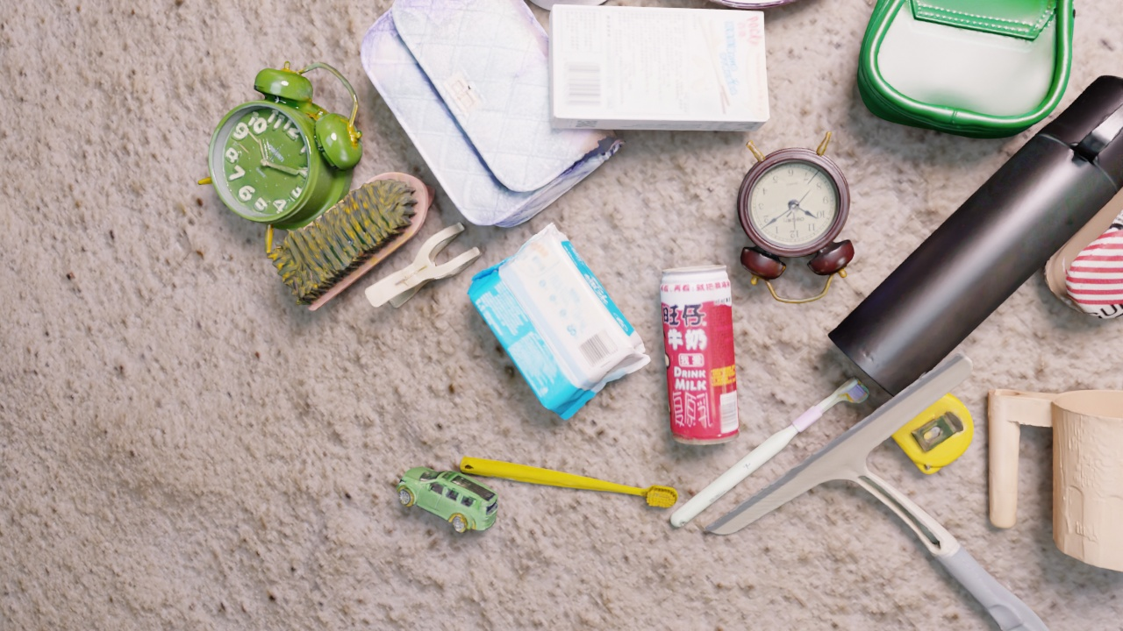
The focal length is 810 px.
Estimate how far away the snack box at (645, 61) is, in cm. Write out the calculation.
Opposite edges: (549, 66), (766, 69)
Physical size across the line of sight ≈ 15.7 cm
Size in pixels = √((766 − 549)² + (69 − 66)²) = 217 px
Depth = focal length × physical size ÷ size in pixels = 810 × 15.7 ÷ 217 = 58.6 cm
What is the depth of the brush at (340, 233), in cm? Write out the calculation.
Opposite edges: (285, 284), (423, 182)
Physical size across the line of sight ≈ 14.4 cm
Size in pixels = √((423 − 285)² + (284 − 182)²) = 172 px
Depth = focal length × physical size ÷ size in pixels = 810 × 14.4 ÷ 172 = 67.8 cm
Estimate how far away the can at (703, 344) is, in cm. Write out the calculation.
Opposite edges: (693, 266), (705, 445)
Physical size across the line of sight ≈ 13.8 cm
Size in pixels = √((705 − 693)² + (445 − 266)²) = 179 px
Depth = focal length × physical size ÷ size in pixels = 810 × 13.8 ÷ 179 = 62.4 cm
